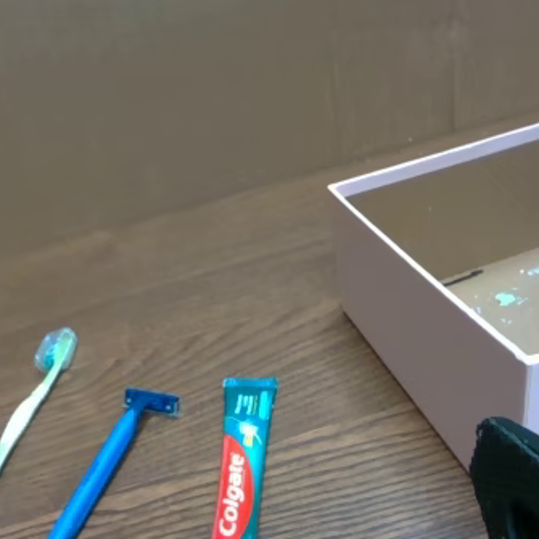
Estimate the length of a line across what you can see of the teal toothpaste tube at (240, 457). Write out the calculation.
True size ~ 2.3 cm
Opposite edges: (223, 456), (265, 460)
Size in the image = sqrt((265 - 223)**2 + (460 - 456)**2) = 42 px
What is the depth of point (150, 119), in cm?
56.5
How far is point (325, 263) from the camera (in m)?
0.455
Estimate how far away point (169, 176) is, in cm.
59.9
